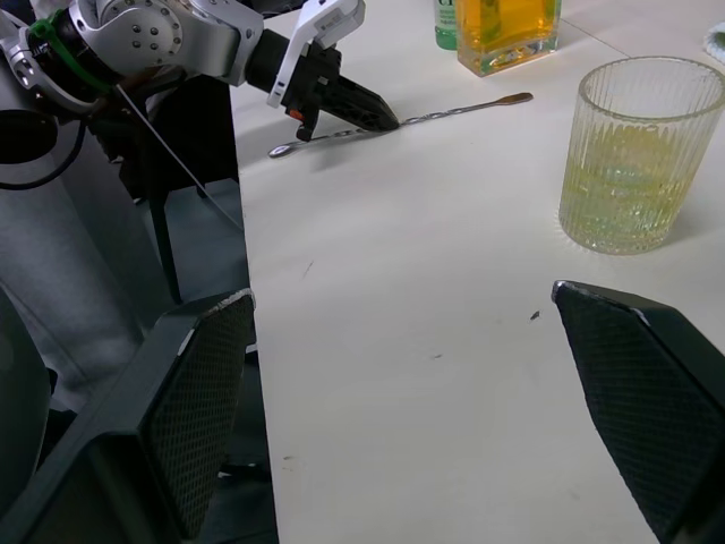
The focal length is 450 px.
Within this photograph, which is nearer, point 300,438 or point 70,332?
point 300,438

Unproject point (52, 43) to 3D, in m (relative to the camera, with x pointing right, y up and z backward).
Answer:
(-0.225, 0.164, -0.317)

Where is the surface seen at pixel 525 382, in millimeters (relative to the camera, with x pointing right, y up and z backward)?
(87, -61, -237)

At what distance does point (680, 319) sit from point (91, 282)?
2.619 feet

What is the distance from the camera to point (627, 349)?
77 millimetres

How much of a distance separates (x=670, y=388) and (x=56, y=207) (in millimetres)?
750

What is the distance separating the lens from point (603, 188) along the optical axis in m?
0.26

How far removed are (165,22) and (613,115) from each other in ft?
1.01

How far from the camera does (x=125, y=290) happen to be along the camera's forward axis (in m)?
0.79

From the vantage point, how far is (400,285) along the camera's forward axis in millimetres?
297

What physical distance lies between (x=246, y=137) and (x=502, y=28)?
27.5 centimetres

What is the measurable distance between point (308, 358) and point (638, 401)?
0.710 ft

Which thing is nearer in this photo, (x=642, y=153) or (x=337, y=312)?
(x=642, y=153)

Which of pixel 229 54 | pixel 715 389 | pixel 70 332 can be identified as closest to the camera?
pixel 715 389

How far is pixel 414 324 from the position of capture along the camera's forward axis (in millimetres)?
275

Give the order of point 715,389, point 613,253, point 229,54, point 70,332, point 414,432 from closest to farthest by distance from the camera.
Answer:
point 715,389 < point 414,432 < point 613,253 < point 229,54 < point 70,332

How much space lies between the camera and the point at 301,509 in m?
0.22

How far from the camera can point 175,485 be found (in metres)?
0.06

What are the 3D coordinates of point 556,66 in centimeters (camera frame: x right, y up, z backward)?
(19.7, 20.6, -44.4)

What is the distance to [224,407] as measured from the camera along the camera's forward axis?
83mm

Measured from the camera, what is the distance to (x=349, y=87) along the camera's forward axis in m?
0.39

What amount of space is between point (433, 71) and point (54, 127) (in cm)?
36.3

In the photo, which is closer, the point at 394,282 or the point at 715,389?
the point at 715,389
